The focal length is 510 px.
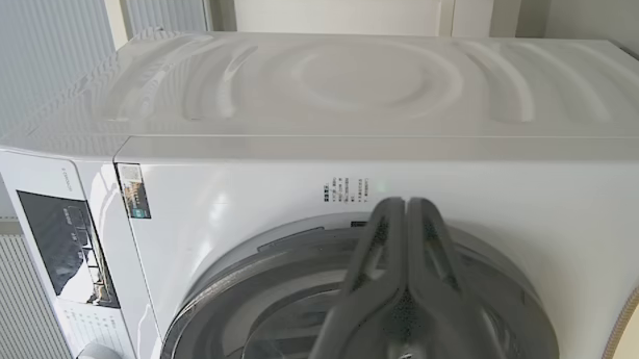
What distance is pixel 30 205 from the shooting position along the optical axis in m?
0.558

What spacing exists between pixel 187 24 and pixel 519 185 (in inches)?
42.07

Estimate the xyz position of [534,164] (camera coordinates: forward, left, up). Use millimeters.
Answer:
(476, -210, 13)

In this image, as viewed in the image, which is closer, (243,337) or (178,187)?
(178,187)

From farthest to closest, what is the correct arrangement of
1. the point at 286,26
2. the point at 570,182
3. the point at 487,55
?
the point at 286,26 > the point at 487,55 > the point at 570,182

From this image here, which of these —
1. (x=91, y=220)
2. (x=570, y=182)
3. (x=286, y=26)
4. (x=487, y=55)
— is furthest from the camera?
(x=286, y=26)

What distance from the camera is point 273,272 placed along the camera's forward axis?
1.709 ft

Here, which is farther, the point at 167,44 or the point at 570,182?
the point at 167,44

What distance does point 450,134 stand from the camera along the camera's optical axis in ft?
1.699

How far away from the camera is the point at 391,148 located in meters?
0.504

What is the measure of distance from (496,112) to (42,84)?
1354 mm

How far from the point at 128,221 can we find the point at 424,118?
0.325 metres

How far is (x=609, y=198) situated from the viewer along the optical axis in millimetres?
493

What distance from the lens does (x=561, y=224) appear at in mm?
515

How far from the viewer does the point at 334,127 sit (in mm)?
544

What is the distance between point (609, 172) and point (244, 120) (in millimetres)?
384

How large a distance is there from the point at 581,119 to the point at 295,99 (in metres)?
0.329

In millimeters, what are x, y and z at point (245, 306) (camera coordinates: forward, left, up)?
(566, 76, -133)

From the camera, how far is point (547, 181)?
1.594 ft

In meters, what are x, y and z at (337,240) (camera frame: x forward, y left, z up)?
(0.499, -0.019, -0.059)

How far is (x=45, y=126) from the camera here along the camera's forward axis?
1.891 ft

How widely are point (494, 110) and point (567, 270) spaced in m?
0.197
